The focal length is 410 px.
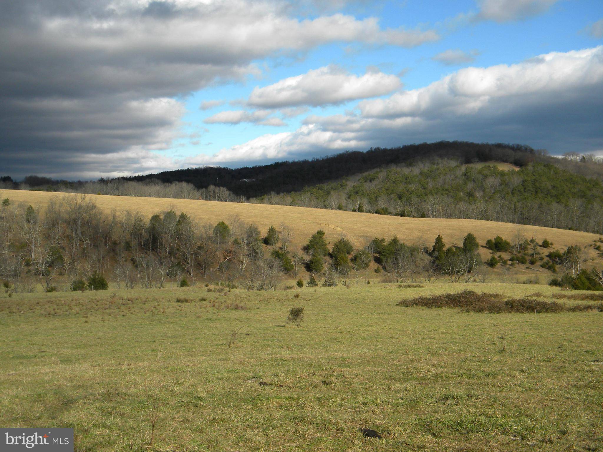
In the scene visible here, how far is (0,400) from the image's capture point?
8.24m

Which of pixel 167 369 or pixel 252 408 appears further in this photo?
pixel 167 369

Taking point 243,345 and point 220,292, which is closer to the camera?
point 243,345

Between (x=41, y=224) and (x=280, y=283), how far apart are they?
165 ft

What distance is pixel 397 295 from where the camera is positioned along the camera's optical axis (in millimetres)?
34562

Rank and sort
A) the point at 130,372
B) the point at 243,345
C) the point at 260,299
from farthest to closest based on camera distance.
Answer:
the point at 260,299 → the point at 243,345 → the point at 130,372

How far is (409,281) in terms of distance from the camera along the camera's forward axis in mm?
64500

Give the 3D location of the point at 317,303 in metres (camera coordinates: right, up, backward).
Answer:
(1.24, -5.87, -30.97)

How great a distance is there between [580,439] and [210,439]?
224 inches

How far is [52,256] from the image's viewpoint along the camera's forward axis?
6219 centimetres

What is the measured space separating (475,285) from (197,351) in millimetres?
33487

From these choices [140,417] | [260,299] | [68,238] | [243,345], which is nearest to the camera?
[140,417]

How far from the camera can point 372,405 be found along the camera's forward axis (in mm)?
7980

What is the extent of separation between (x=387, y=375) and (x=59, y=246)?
77.0m

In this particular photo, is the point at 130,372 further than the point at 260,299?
No

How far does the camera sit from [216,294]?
34750 millimetres

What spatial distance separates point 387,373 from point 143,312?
20.4 meters

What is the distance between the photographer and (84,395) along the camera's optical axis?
342 inches

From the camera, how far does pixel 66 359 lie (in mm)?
14531

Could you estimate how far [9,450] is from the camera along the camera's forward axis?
575 cm

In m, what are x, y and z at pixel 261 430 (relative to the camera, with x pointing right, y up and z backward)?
(-0.65, -3.37, -6.77)

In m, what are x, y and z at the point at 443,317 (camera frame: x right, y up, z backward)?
(8.31, -5.34, -24.00)

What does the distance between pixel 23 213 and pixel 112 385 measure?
80638 millimetres
